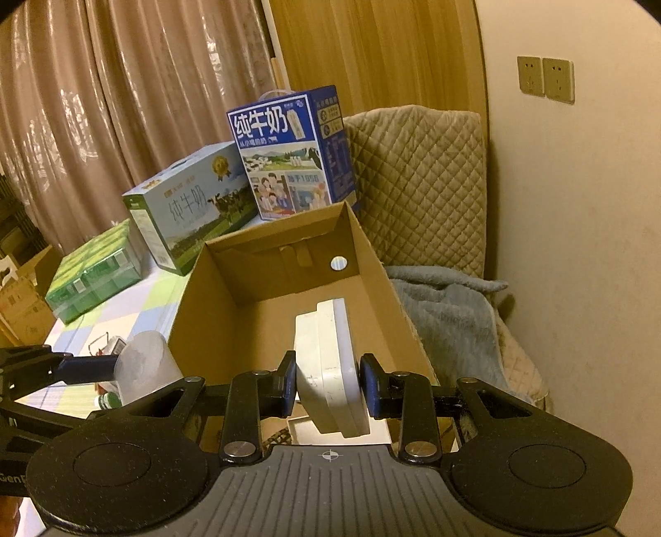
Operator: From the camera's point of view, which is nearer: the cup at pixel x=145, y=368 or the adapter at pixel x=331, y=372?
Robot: The adapter.
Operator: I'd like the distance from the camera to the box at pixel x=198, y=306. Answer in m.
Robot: 0.351 meters.
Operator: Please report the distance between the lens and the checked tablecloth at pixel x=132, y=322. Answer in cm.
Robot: 52.8 centimeters.
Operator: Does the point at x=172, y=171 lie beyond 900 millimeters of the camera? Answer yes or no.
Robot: No.
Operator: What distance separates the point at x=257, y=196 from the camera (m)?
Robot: 0.689 meters.
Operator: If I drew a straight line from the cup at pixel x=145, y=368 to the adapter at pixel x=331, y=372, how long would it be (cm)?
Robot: 12.8 centimeters.
